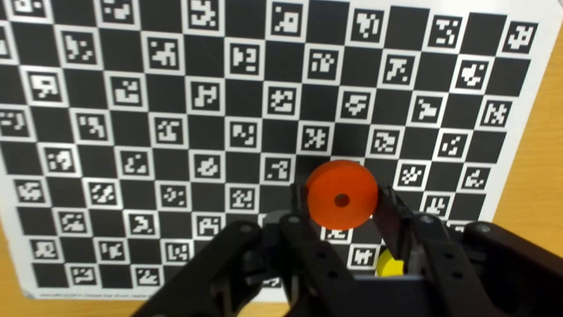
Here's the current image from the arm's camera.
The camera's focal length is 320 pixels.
Where along the depth axis is the spot at (155, 116), counting from the camera? Answer in a sentence. I'd say 171 millimeters.
Taking the spot at (66, 81) as the closer one, how much farther is the spot at (45, 227)? Tell me briefly. By about 30 millimeters.
Quick one: depth of the spot at (392, 57)? Answer in a sentence. That's 166 millimeters.
How far is the spot at (66, 81) from the spot at (367, 101)? Answer in a sentence. I'd say 155 millimeters.
